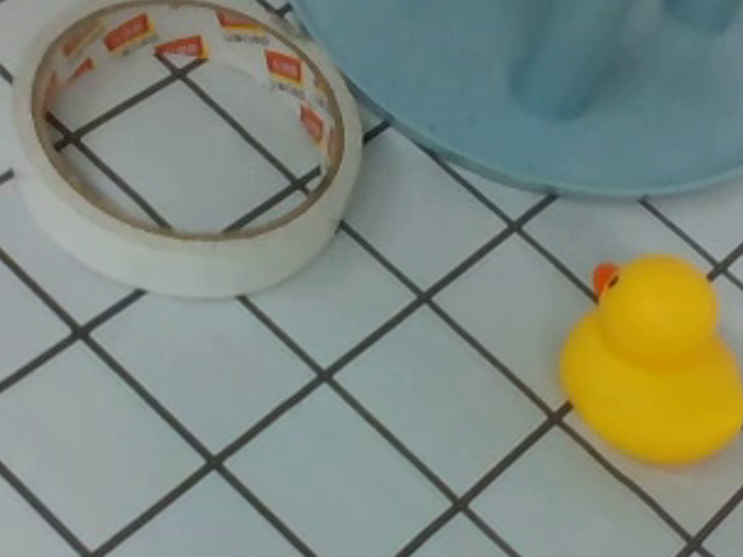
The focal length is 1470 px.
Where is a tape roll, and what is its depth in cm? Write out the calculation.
Pixel: (194, 138)
Edges: (15, 146), (362, 146)
Apparent span = 362 - 15 = 347 px
Physical span ≈ 9.0 cm
Distance = focal length × physical span / apparent span = 1470 × 9.0 / 347 = 38.1 cm
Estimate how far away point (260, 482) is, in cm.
35.4
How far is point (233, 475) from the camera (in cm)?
35.3
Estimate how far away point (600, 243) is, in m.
0.41
